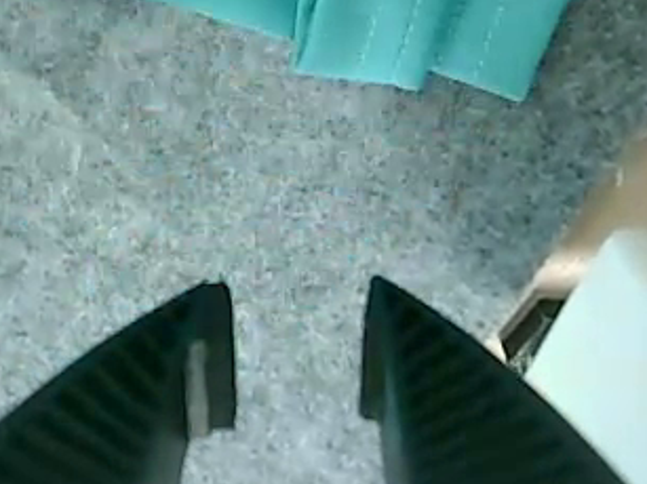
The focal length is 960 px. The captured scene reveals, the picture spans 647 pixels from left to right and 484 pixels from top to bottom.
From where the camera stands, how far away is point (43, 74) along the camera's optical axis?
16.4 centimetres

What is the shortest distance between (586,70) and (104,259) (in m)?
0.096

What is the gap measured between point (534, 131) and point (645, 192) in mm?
21

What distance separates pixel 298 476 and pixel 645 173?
0.304 ft

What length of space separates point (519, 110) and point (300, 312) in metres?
0.057

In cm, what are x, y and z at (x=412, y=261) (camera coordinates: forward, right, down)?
(18.4, 1.7, 0.4)

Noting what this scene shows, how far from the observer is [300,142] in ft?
0.579

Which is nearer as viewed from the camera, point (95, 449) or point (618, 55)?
point (95, 449)

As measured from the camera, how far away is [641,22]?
0.535 feet

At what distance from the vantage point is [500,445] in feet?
0.333

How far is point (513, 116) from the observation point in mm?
173

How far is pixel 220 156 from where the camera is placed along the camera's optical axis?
0.176 metres

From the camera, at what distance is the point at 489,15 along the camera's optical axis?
15.9 centimetres

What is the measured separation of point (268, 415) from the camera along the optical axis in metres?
0.199

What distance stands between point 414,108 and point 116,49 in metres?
0.054

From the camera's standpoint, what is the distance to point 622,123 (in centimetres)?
17.1

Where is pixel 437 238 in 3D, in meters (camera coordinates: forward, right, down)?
(0.182, 0.021, -0.001)

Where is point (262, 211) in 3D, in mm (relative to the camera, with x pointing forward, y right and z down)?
(182, -12, -6)
